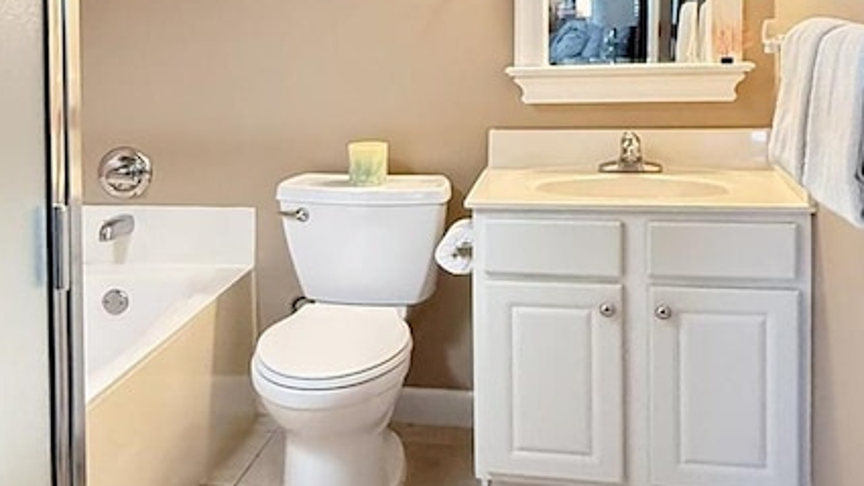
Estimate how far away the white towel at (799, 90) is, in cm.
184.6
